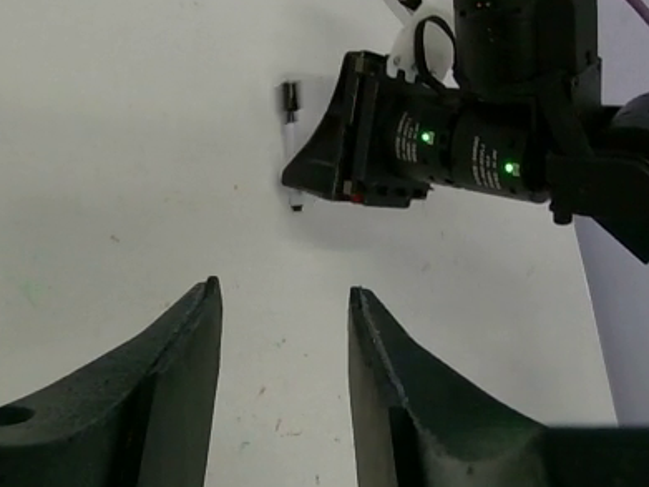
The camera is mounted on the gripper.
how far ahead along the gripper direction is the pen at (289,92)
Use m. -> about 0.350 m
